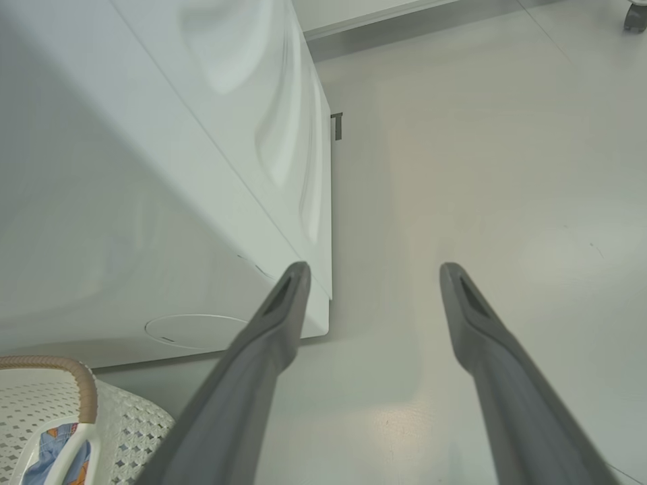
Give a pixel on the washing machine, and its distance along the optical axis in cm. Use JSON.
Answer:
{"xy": [100, 169], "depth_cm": 15.9}

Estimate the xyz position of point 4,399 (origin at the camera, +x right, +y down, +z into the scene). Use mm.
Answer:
(-318, 157, 341)

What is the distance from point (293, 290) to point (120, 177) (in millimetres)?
116

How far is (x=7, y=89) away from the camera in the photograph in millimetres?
130

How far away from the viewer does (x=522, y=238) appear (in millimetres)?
377

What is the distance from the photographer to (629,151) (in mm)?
407

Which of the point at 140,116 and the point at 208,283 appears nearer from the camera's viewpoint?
the point at 140,116

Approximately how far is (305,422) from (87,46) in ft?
1.072

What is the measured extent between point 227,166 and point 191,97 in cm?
4.3

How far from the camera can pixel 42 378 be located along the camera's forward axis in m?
0.312

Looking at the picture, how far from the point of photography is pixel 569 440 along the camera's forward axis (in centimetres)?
4.9

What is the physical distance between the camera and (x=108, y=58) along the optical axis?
15.0 centimetres

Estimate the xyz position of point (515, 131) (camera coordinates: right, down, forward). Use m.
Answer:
(0.296, -0.174, 0.498)

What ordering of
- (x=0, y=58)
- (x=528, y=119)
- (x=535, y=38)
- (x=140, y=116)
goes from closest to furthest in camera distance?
(x=0, y=58) → (x=140, y=116) → (x=528, y=119) → (x=535, y=38)

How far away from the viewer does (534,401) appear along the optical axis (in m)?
0.057

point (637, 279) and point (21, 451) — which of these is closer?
point (637, 279)

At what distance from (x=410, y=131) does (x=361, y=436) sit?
0.482 m

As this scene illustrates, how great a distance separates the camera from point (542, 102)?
521 millimetres
